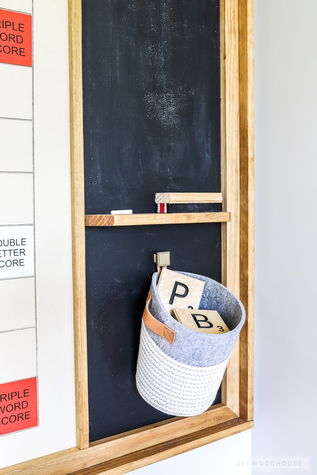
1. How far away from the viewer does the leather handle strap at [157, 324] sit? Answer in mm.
1042mm
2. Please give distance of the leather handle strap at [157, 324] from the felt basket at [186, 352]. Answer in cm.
7.5cm
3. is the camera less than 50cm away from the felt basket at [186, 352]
no
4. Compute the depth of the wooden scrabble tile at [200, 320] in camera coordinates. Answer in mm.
1108mm
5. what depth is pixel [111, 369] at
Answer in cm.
114.8cm
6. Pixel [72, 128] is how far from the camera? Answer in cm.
107.4cm
